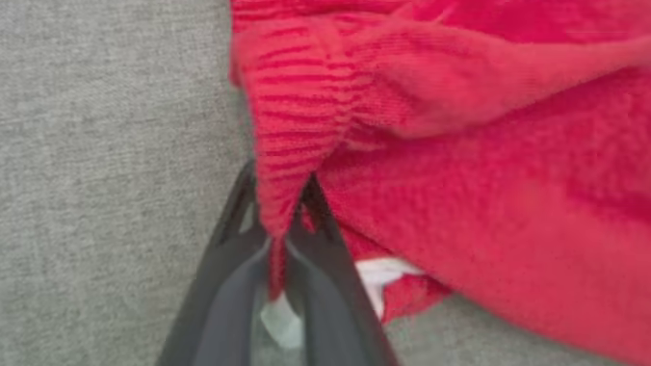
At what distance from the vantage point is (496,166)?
0.122m

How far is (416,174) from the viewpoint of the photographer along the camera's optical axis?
4.66 inches

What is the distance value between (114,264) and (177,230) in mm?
16

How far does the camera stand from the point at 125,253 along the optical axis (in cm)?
10.4

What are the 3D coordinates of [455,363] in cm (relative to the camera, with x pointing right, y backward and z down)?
(3.1, -12.0, 4.3)

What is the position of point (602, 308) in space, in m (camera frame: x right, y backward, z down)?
(0.068, -0.127, 0.031)

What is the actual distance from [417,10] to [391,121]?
0.033 meters

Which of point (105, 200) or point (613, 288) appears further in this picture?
point (613, 288)

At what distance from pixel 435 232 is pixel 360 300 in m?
0.052

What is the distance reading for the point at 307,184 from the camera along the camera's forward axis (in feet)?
0.319

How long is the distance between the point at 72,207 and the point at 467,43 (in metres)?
0.096

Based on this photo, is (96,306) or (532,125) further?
(532,125)

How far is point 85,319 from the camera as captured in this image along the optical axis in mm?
98

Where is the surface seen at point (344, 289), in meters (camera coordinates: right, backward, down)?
(0.003, -0.073, 0.016)

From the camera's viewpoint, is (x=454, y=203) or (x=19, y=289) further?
(x=454, y=203)

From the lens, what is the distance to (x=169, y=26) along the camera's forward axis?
0.119 metres

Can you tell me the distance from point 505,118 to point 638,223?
46mm

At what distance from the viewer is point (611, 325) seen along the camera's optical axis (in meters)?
0.128

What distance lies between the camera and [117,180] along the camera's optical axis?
0.349 ft

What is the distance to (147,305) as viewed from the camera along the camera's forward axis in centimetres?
10.3
